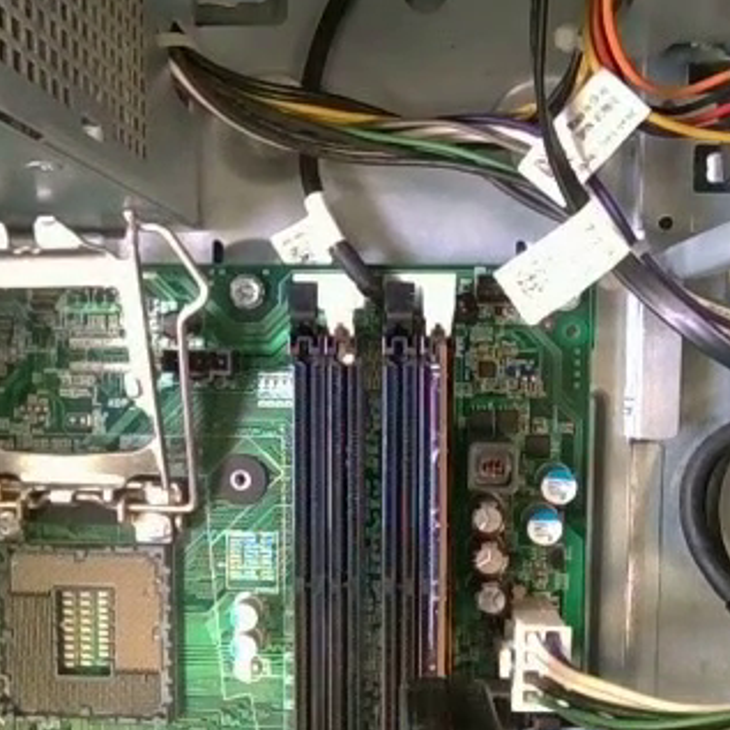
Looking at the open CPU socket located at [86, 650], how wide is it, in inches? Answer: 1.6 in
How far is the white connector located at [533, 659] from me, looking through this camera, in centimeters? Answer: 19.0 cm
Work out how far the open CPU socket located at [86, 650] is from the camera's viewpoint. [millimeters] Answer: 218 mm
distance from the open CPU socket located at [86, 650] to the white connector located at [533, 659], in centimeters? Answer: 10.7 cm
